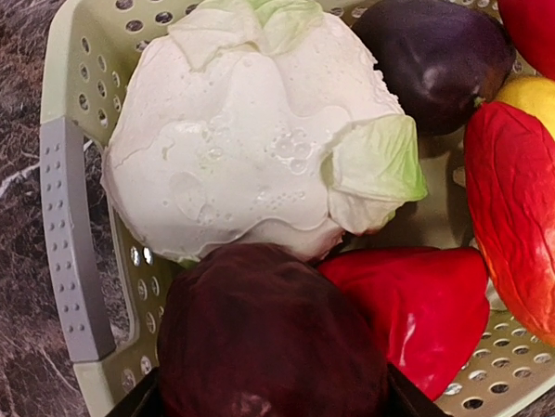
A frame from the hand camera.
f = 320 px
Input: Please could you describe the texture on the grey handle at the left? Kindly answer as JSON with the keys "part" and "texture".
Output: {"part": "grey handle", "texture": "raised dots"}
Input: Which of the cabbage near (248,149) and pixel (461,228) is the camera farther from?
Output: Pixel (461,228).
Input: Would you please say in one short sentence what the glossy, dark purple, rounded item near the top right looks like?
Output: It looks like an eggplant.
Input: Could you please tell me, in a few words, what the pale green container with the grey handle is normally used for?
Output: Holding and carrying things
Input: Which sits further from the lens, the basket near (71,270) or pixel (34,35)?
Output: Pixel (34,35).
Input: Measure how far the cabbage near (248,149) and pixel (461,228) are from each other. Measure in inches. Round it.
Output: 6 inches.
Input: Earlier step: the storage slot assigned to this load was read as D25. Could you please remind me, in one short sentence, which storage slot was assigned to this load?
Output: The assigned storage slot was D25.
